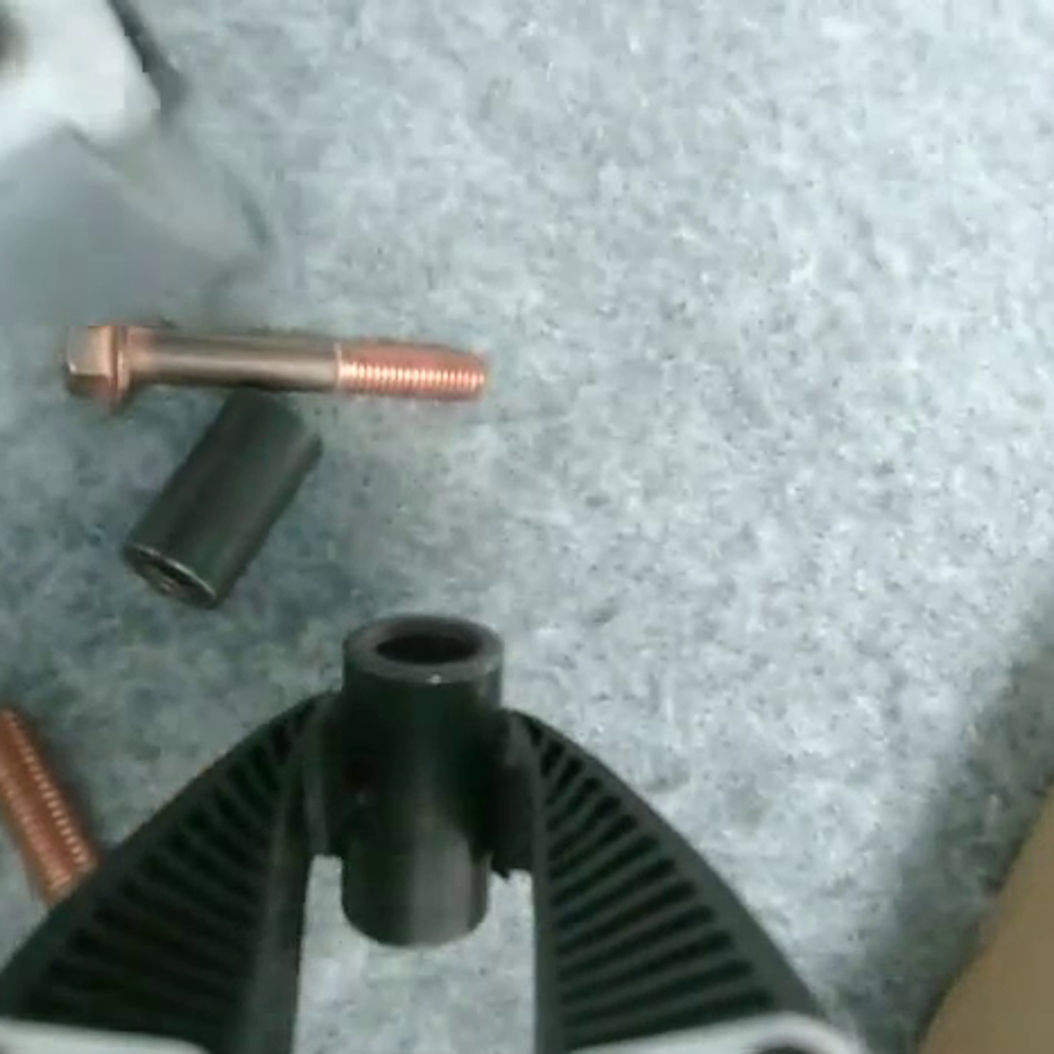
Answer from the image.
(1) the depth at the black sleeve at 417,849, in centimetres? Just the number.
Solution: 11.8
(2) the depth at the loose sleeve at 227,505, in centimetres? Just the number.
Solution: 16.2
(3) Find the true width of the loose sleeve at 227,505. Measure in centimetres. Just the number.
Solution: 1.8
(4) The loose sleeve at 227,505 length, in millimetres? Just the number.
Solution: 38
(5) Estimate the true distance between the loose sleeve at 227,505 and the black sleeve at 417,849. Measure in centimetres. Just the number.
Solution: 6.9
